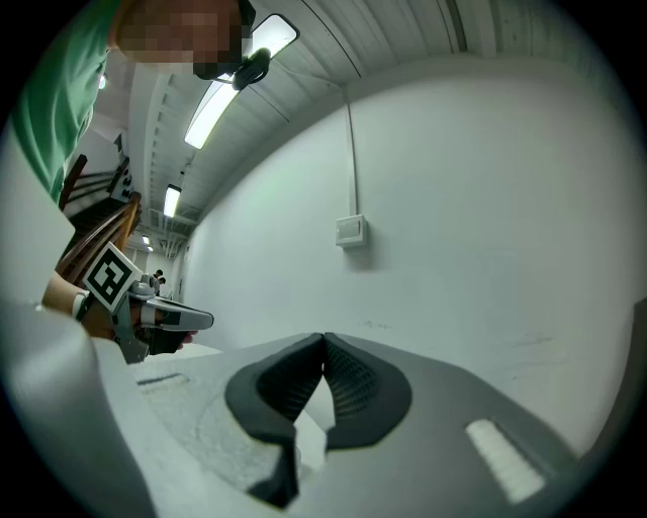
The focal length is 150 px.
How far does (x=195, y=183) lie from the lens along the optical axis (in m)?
1.843

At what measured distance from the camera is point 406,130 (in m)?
0.441

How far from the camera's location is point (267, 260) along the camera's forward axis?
0.723m

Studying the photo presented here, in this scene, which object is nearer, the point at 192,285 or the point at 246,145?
the point at 246,145

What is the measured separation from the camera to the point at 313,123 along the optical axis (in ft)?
2.721

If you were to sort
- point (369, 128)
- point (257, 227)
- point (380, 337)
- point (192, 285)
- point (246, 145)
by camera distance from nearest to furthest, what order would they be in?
point (380, 337), point (369, 128), point (257, 227), point (246, 145), point (192, 285)

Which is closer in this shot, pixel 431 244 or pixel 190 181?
pixel 431 244

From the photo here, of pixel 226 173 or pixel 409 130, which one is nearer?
pixel 409 130

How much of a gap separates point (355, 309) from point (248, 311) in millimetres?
601

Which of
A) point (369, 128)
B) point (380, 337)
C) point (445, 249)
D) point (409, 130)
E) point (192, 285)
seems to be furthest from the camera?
point (192, 285)

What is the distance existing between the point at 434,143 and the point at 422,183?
0.184 meters

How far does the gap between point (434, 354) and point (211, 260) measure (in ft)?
5.719

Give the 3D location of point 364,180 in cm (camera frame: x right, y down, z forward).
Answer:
(14.3, -27.7, 50.2)

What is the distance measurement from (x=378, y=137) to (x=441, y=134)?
0.798ft

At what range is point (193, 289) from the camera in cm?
164.1

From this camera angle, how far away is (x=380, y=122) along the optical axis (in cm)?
51.6

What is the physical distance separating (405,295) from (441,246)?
0.155 meters

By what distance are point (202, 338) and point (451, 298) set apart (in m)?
1.823

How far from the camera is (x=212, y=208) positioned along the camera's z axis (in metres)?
1.881

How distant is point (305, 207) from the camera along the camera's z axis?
25.39 inches

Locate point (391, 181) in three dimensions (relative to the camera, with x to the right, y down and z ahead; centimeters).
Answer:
(21.8, -24.7, 44.1)

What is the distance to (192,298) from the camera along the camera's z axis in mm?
1605

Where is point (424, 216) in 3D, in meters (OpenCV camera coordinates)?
(0.273, -0.115, 0.367)
